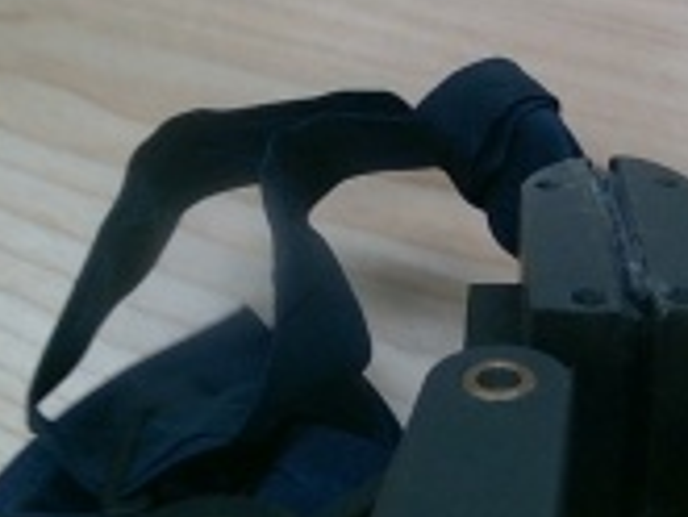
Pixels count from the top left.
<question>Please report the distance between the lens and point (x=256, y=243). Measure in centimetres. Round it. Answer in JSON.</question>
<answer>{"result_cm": 17}</answer>
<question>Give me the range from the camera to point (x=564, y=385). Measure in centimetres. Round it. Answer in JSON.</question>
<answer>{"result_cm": 7}</answer>
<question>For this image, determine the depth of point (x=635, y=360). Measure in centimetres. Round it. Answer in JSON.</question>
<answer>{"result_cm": 8}</answer>
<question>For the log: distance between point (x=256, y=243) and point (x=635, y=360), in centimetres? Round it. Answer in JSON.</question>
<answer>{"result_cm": 10}</answer>
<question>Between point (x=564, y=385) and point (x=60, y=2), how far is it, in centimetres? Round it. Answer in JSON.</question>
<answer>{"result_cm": 18}</answer>
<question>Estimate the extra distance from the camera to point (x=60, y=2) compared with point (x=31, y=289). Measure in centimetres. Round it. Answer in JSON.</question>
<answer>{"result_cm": 5}</answer>
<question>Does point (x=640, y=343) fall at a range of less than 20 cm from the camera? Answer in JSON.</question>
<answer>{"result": true}</answer>
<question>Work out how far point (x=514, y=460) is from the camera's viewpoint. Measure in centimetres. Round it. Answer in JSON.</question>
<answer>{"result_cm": 6}</answer>
